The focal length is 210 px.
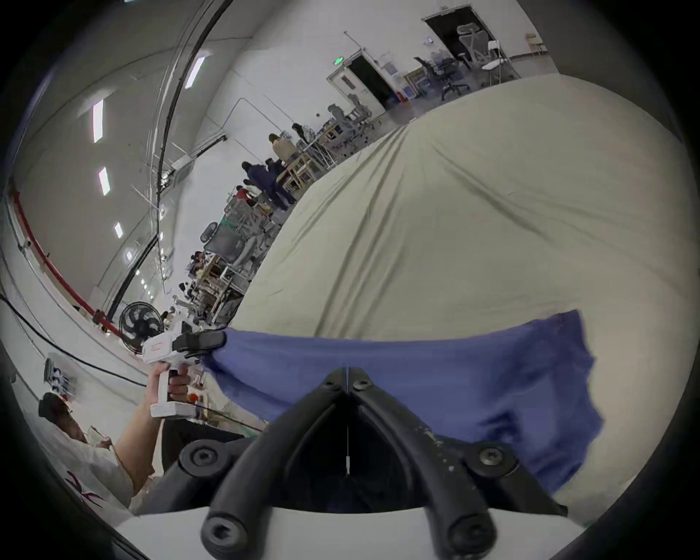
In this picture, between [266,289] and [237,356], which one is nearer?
[237,356]

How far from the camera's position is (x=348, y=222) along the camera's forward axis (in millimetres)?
633

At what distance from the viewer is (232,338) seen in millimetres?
332

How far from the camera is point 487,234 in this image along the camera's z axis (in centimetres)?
28.0

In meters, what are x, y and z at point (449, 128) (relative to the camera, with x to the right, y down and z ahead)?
(0.365, -0.559, 0.572)

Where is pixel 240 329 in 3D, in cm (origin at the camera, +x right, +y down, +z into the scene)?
(-47.0, 20.9, 79.5)

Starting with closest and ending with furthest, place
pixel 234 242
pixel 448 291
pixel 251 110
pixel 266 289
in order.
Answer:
1. pixel 448 291
2. pixel 266 289
3. pixel 234 242
4. pixel 251 110

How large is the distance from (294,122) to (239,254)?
5.735m

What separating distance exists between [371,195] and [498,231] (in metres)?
0.451

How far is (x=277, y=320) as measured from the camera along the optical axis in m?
0.597

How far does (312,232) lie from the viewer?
0.798 meters

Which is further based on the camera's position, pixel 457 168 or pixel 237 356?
pixel 457 168

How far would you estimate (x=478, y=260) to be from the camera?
0.271 metres

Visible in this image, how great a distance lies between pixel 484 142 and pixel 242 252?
320.3 centimetres

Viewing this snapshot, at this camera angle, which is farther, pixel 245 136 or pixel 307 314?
pixel 245 136

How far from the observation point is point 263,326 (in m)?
0.644

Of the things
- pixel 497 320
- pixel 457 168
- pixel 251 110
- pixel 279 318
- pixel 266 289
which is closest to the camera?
pixel 497 320

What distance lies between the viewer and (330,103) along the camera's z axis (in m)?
4.987

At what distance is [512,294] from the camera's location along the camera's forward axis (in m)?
0.212

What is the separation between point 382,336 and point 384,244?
0.212 meters

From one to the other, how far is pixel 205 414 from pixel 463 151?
1977mm

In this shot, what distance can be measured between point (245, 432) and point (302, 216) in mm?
1602

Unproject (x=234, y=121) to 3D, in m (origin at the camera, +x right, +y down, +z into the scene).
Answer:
(-4.466, -6.140, 5.604)
